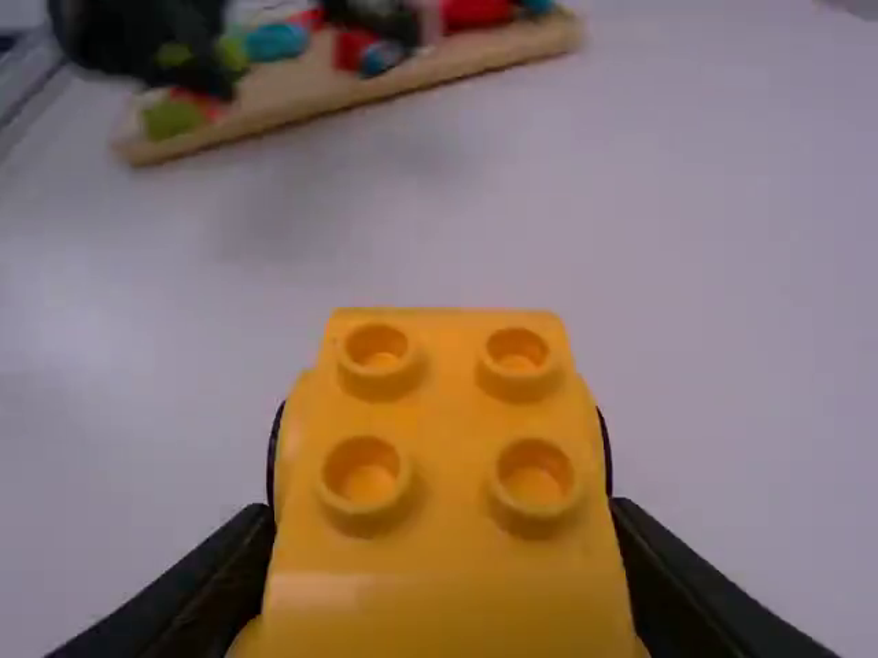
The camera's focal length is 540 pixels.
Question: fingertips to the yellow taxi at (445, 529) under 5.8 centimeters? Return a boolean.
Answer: True

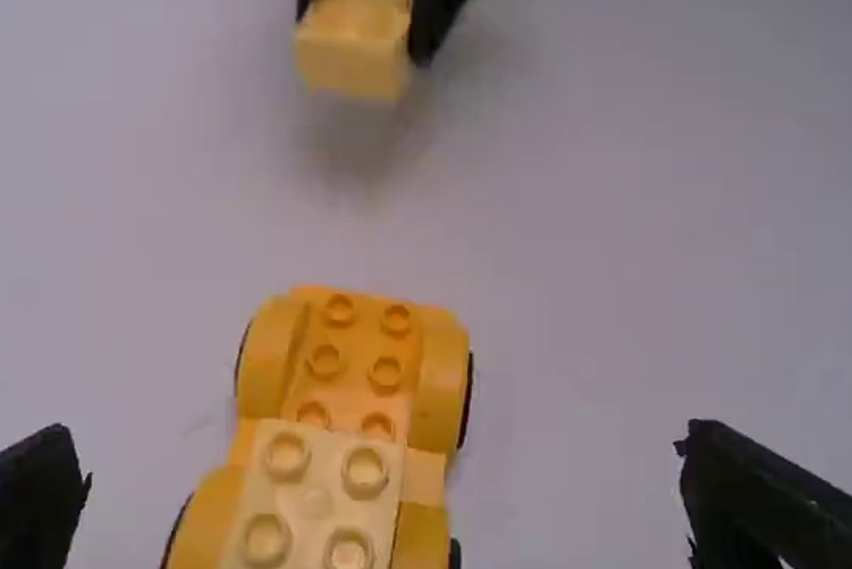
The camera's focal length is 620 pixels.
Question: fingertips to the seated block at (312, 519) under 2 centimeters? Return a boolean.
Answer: False

